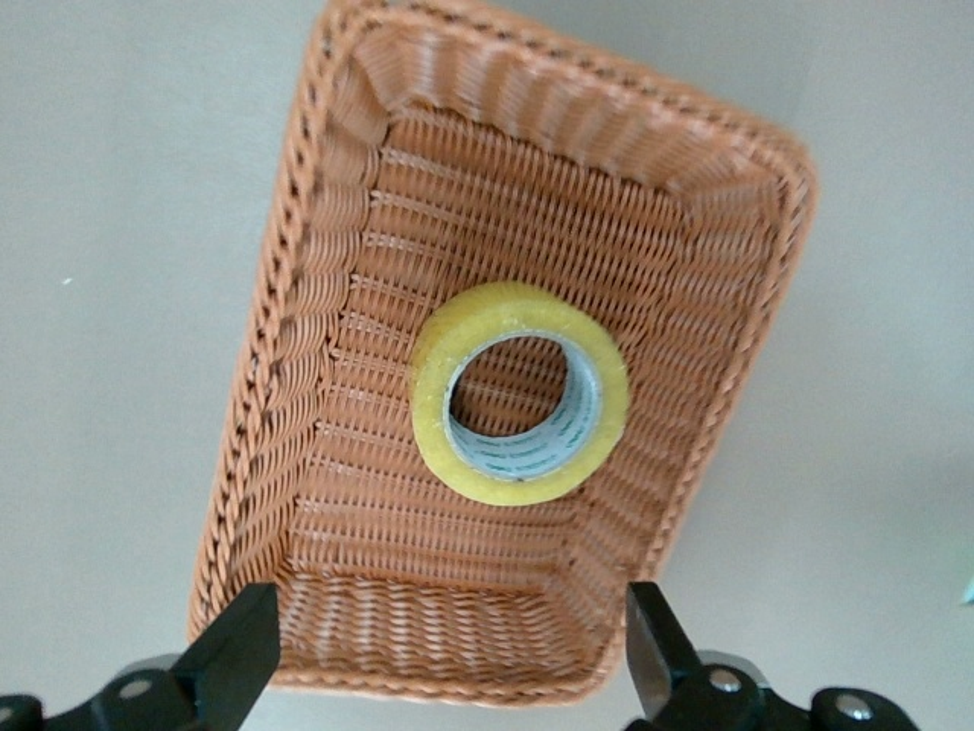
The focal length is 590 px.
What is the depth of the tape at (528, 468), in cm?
30.0
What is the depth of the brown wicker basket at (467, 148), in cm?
30.0
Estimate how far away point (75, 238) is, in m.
0.29
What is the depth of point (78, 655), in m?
0.36
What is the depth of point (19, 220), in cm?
28.2
